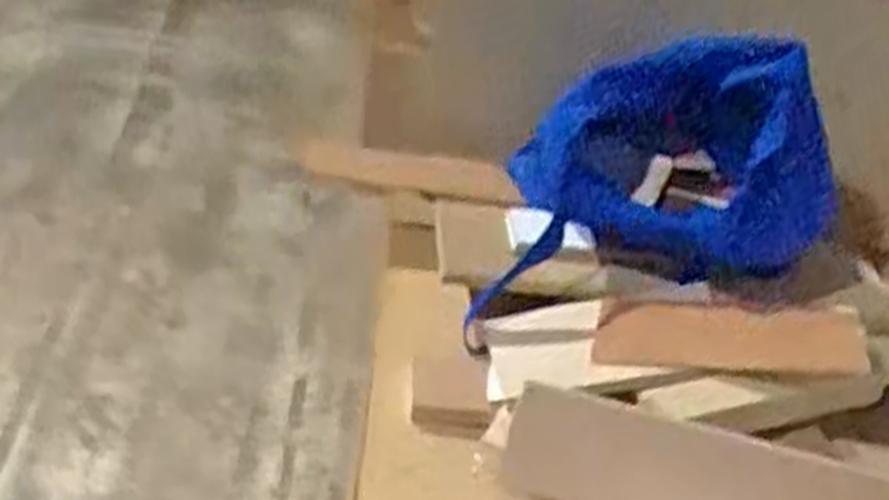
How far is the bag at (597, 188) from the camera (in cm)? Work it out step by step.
Edge pixels: (470, 303), (836, 212)
Real size ~ 29.5 cm
Size in the image = sqrt((836 - 470)**2 + (303 - 212)**2) = 377 px
Focal length ~ 1110 px
Depth = focal length * real size / size in the image = 1110 * 29.5 / 377 = 86.9 cm
